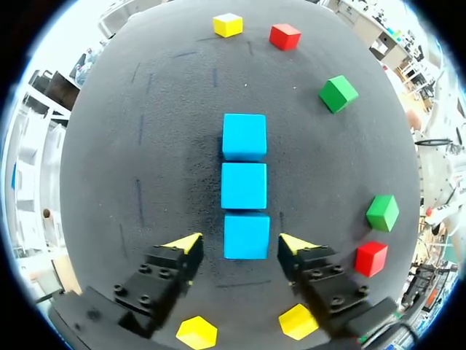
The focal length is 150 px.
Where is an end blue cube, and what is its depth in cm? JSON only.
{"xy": [247, 235], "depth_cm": 9.5}
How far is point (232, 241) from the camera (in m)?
0.09
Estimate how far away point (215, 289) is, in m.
0.12
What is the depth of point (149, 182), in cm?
12.7
